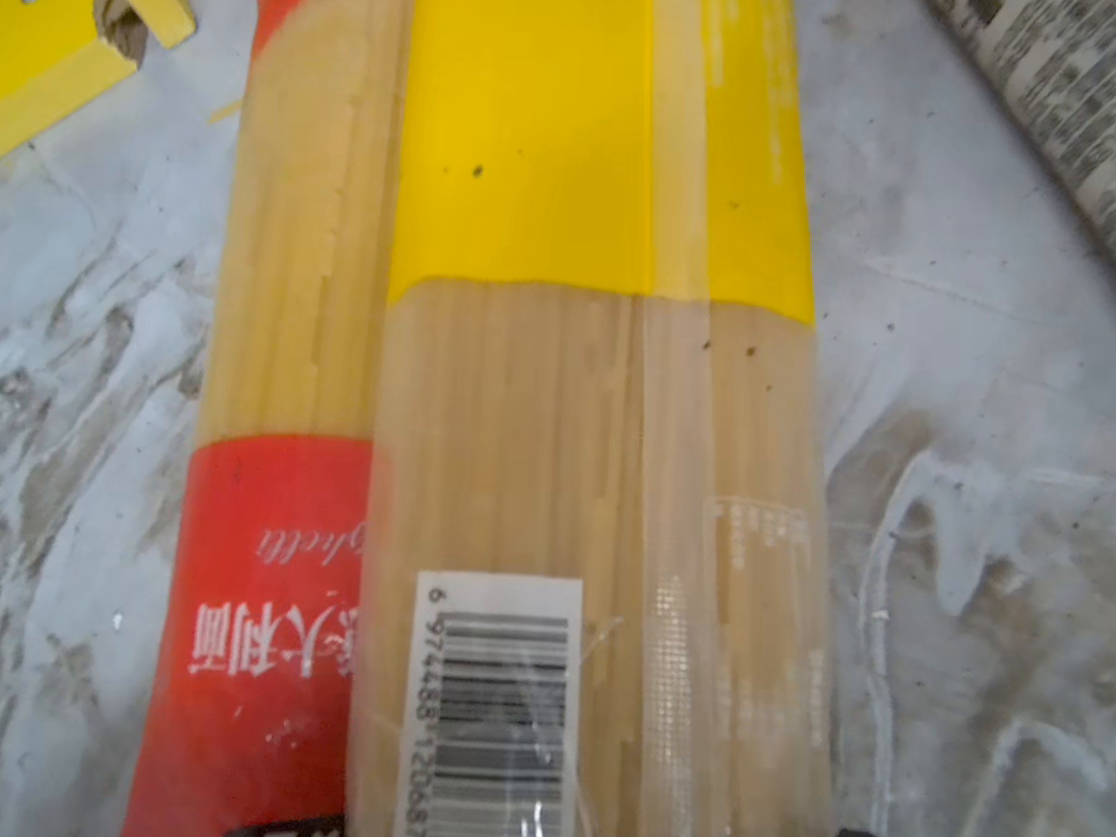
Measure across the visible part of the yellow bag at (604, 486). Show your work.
Physical span ≈ 7.2 cm
Opposite edges: (373, 470), (820, 501)
Apparent span = sqrt((820 - 373)^2 + (501 - 470)^2) = 448 px
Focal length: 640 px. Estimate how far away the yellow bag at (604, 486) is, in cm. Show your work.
Distance = focal length * physical span / apparent span = 640 * 7.2 / 448 = 10.3 cm
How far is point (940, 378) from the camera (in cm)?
13.3
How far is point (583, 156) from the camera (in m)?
0.11
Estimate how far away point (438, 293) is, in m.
0.11
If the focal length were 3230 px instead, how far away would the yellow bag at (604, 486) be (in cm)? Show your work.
Distance = focal length * physical span / apparent span = 3230 * 7.2 / 448 = 51.9 cm
